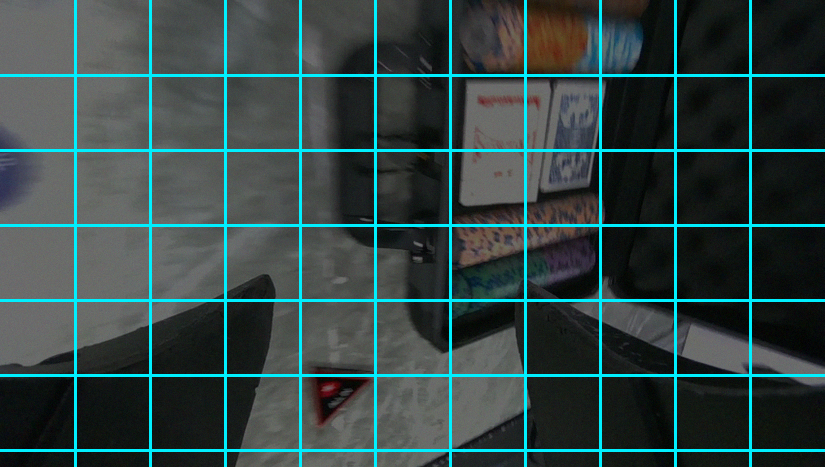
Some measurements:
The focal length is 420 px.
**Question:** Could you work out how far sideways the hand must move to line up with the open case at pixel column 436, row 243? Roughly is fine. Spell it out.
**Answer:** Right by two centimetres

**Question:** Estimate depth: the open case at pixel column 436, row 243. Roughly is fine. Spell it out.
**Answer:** Thirty centimetres

